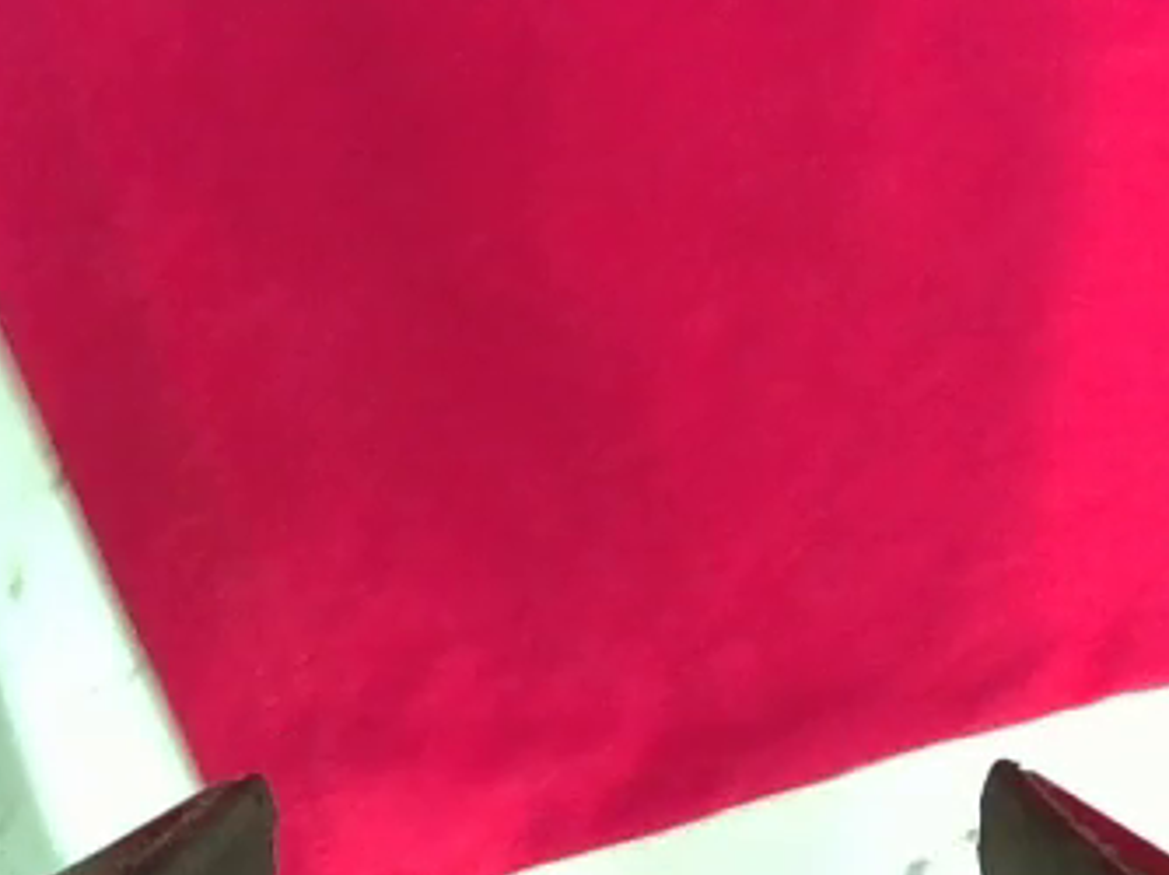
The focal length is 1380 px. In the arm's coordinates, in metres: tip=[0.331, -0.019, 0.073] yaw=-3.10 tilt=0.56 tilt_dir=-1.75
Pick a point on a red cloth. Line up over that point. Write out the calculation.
Red cloth: at (680, 302)
Spot straight below the gripper: (569, 627)
Gap right in the picture ≈ 0.016 m
Gap up in the picture ≈ 0.047 m
Picture right, in the arm's axes = (cos(yaw), sin(yaw)) = (cos(-3.10), sin(-3.10)) = (-0.999, -0.042)
Picture up, in the arm's axes = (-sin(yaw), cos(yaw)) = (0.042, -0.999)
Move = gap right × picture right + gap up × picture up = 0.016 × (-0.999, -0.042) + 0.047 × (0.042, -0.999) = (-0.014, -0.048) m
Target = tip + move = (0.331, -0.019) + (-0.014, -0.048) = (0.317, -0.067) m
Length of the move = √((-0.014)² + (-0.048)²) = 0.050 m
Lined up already (within 0.02 m)? 0.050 ≥ 0.02, so no
